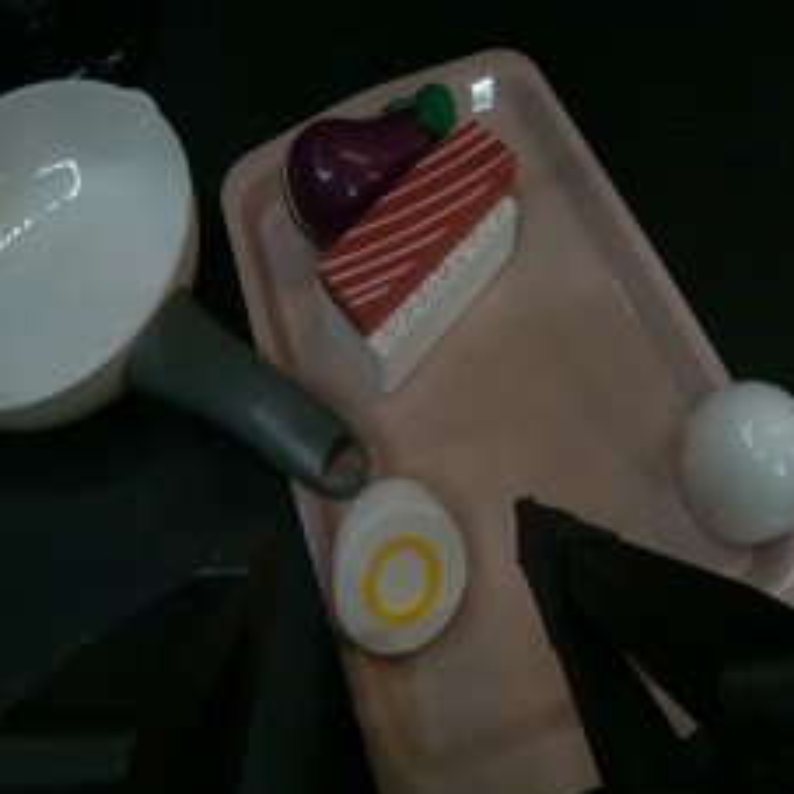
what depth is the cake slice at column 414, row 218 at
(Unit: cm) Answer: 19.0
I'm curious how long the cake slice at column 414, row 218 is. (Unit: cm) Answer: 7.5
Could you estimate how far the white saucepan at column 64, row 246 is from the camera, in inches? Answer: 8.9
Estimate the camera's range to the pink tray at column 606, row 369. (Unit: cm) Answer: 19.8
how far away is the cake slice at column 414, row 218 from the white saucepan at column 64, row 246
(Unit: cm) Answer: 14.8
